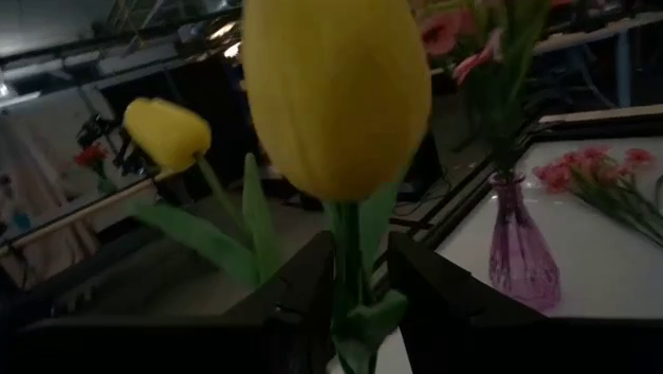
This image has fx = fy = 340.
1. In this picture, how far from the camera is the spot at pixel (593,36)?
225 cm
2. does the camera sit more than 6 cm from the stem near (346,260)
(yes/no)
yes
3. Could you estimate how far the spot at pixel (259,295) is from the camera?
7 cm
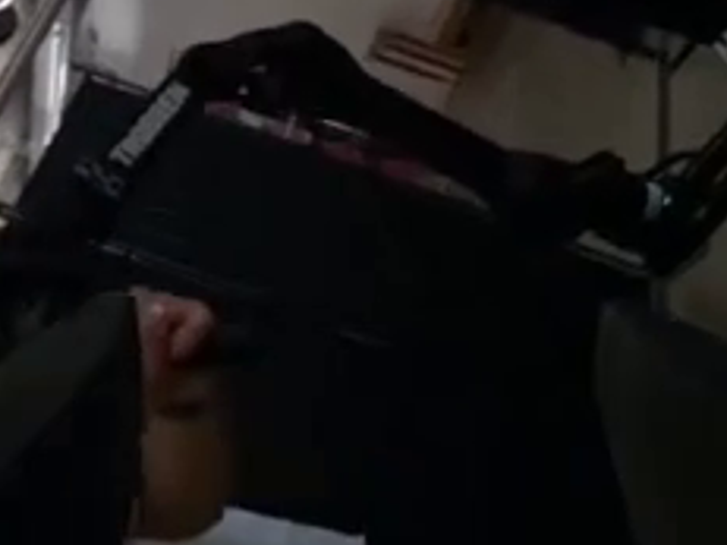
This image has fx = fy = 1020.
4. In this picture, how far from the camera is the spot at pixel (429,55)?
590 cm
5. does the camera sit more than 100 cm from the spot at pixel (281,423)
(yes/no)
yes
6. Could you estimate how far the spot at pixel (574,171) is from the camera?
93 cm
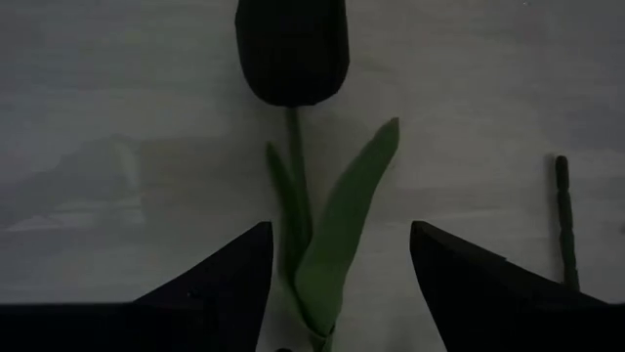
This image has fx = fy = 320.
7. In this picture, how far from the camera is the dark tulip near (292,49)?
10 cm
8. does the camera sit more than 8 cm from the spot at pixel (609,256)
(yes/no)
yes
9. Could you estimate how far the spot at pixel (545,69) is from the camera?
14 cm
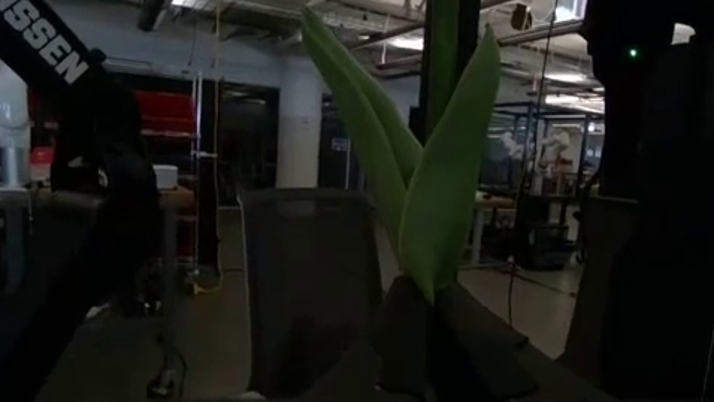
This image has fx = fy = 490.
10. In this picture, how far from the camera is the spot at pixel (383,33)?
501 cm
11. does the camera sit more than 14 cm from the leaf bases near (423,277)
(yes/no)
no
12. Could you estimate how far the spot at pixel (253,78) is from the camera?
469 cm
